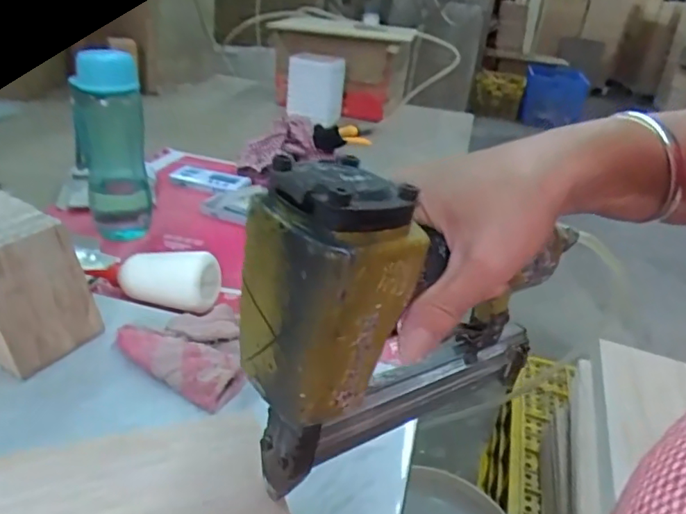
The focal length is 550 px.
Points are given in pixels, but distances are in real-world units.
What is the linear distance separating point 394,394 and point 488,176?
129 mm

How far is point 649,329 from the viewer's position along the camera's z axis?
2.10m

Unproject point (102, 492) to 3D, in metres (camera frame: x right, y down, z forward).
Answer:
(-0.121, 0.118, 0.277)

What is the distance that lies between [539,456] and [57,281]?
83.0cm

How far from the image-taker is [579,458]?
2.498ft

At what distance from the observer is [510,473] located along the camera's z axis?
980mm

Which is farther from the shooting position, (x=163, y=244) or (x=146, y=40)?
(x=146, y=40)

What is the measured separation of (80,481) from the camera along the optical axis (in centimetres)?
28.1

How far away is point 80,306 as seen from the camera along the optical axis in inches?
19.93

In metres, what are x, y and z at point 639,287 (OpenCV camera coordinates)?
(1.087, 0.111, 2.028)

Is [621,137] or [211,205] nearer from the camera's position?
[621,137]

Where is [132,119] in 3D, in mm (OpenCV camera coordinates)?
(-264, -172, 695)

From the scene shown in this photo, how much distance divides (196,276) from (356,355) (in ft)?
1.25

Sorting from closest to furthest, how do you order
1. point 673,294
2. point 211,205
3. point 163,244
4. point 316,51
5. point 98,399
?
point 98,399
point 163,244
point 211,205
point 316,51
point 673,294

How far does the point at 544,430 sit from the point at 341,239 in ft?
3.21

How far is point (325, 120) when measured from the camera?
1.49 metres

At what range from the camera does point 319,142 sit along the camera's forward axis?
1008mm

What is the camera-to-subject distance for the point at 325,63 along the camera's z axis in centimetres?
133.3

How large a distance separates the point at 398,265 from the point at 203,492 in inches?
6.48

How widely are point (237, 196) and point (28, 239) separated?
429mm

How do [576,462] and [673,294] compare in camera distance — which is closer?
[576,462]

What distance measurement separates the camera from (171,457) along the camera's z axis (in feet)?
0.98

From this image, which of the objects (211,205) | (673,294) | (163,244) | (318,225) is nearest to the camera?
(318,225)
